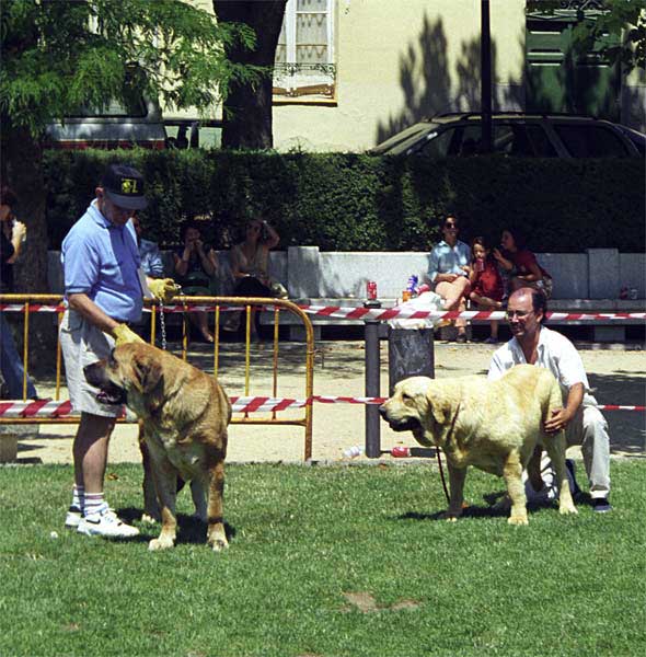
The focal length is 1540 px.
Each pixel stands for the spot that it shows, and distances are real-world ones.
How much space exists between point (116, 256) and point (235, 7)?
1214cm

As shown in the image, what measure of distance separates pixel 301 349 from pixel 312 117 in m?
11.4

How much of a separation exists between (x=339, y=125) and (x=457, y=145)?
21.5 ft

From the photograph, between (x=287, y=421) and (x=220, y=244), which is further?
(x=220, y=244)

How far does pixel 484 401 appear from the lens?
8.27m

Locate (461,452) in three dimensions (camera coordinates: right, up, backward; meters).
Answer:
(0.75, -0.67, -8.30)

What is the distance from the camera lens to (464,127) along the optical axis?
851 inches

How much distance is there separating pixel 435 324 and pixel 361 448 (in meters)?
1.05

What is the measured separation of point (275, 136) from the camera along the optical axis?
89.9ft

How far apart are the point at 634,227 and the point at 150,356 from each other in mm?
12598

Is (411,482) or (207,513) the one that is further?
(411,482)

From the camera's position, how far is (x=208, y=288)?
17.7 meters

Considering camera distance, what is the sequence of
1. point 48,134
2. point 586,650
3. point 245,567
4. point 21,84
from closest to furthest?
point 586,650 < point 245,567 < point 21,84 < point 48,134

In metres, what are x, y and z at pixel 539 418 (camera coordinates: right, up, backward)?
(1.18, -0.49, -8.43)

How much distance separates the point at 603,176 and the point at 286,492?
1085 cm

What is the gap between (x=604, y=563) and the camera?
302 inches

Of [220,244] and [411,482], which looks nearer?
[411,482]

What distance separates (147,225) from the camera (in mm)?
18453

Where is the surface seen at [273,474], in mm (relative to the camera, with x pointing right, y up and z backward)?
(-325, -954, -10070)

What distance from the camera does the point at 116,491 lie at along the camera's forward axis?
9469 mm

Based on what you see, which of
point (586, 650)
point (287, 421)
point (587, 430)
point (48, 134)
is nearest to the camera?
point (586, 650)

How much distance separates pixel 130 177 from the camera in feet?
26.4

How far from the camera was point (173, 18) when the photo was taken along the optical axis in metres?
14.0
